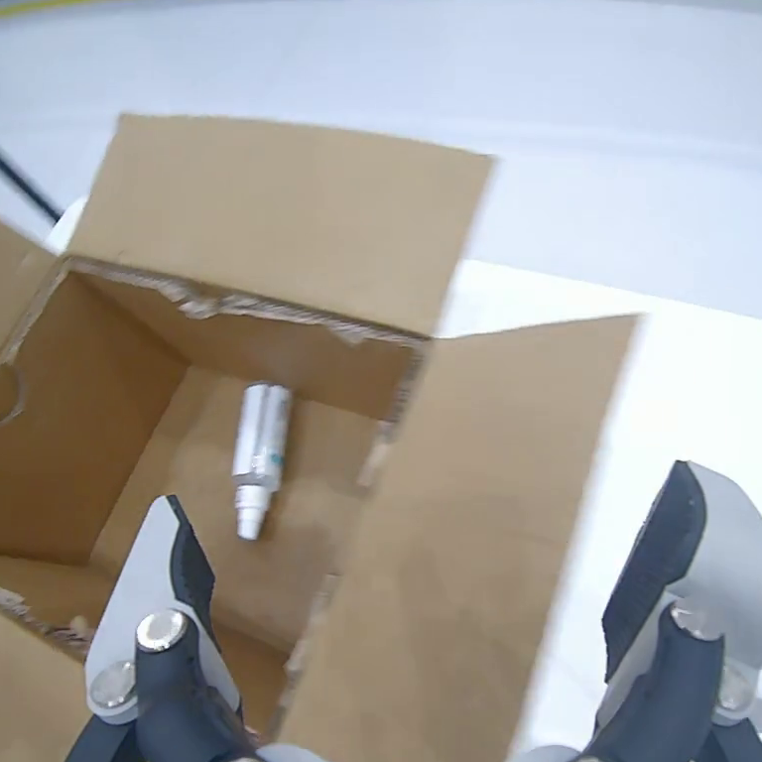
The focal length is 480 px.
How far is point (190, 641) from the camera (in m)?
0.079
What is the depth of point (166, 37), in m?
1.806
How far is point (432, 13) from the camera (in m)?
1.686
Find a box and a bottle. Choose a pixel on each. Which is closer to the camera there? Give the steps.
Box: pixel (12, 402), depth ≈ 33.4 cm
Bottle: pixel (263, 416), depth ≈ 42.1 cm
Depths: 33.4 < 42.1
Closer: box
